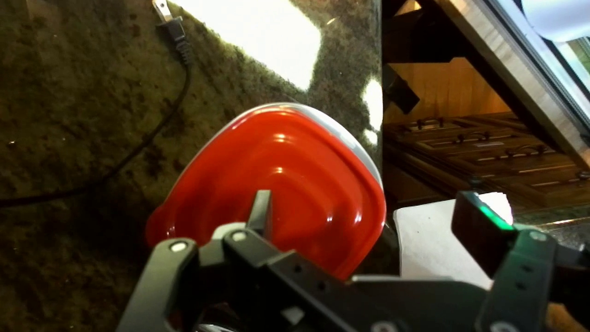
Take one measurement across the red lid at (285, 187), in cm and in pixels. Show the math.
Actual size ≈ 15.5 cm
Opposite edges: (185, 170), (385, 205)
Apparent size = √((385 - 185)² + (205 - 170)²) = 203 px
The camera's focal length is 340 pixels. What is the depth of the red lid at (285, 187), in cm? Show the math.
Depth = focal length · actual size / apparent size = 340 · 15.5 / 203 = 26.0 cm
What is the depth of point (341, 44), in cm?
32.3
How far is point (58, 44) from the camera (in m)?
0.28
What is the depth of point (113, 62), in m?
0.29
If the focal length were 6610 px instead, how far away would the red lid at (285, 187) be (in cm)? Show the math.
Depth = focal length · actual size / apparent size = 6610 · 15.5 / 203 = 504.7 cm
